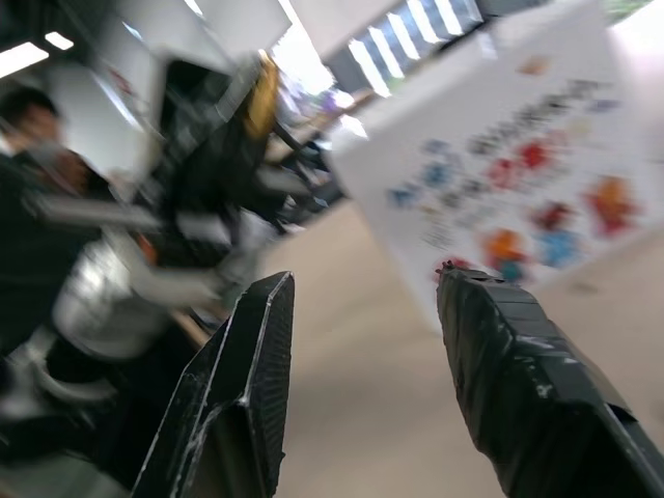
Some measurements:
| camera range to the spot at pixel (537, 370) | 6.0 cm. |
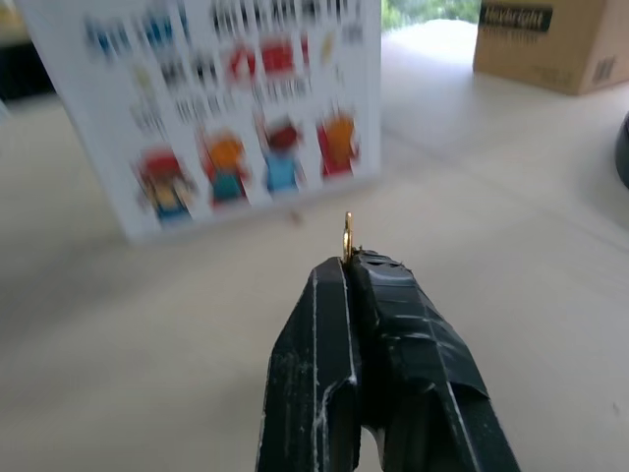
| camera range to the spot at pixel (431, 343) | 6.3 cm. |
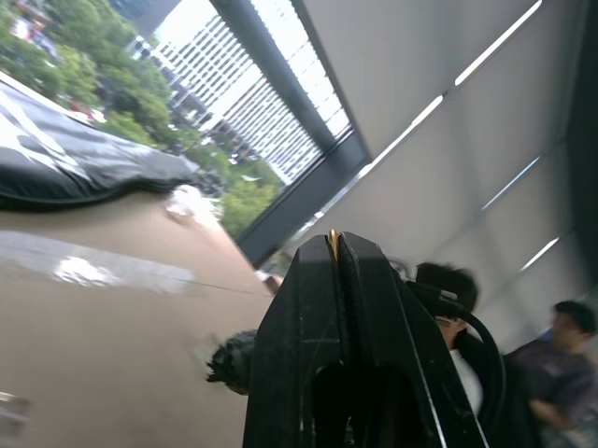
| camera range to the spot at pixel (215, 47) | 135.8 cm. |
